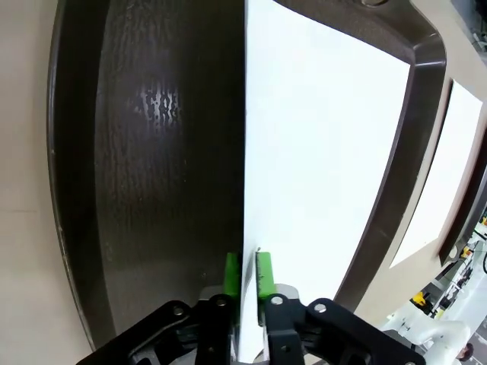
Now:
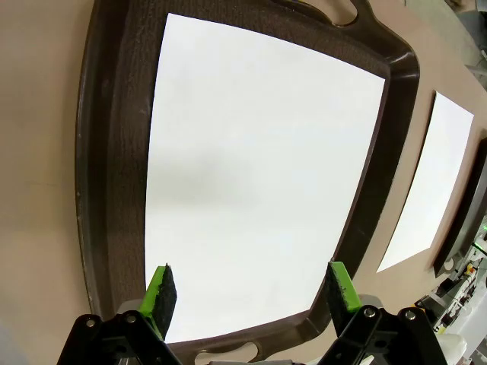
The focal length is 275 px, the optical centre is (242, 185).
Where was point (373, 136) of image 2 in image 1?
[397, 129]
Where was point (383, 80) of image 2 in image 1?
[408, 67]
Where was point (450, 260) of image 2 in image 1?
[454, 247]
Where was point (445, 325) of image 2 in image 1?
[443, 308]
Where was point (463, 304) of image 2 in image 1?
[460, 287]
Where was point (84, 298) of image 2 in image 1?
[83, 332]
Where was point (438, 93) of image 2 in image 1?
[455, 82]
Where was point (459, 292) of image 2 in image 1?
[457, 275]
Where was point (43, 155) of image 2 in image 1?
[13, 175]
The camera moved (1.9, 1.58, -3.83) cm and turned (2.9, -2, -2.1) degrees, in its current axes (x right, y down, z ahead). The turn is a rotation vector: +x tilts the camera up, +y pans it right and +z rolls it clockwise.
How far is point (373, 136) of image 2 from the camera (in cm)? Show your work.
In image 1: (397, 129)
Lens distortion: too large to triangulate
Depth by eye ≈ 25.9 cm
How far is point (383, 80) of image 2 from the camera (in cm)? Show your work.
In image 1: (408, 67)
Lens distortion: too large to triangulate
Depth by eye ≈ 23.6 cm
